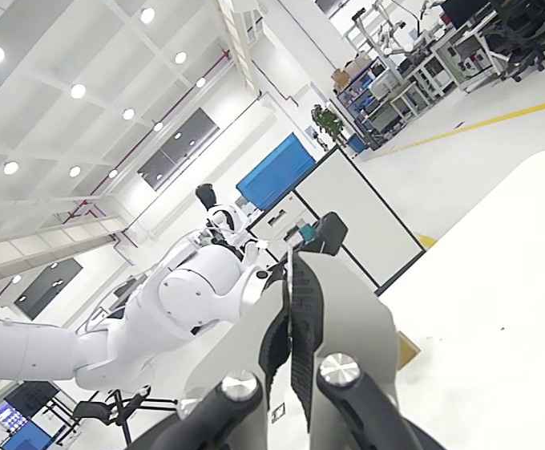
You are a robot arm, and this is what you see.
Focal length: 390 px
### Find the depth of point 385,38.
20.6 feet.

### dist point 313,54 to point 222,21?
5.8 feet.

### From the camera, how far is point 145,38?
16.9 feet.

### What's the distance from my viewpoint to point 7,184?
16.6 feet.

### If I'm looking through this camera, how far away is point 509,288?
1.4 feet.

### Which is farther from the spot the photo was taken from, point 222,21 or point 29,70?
Point 222,21.

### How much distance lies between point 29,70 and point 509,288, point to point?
16.0 feet.

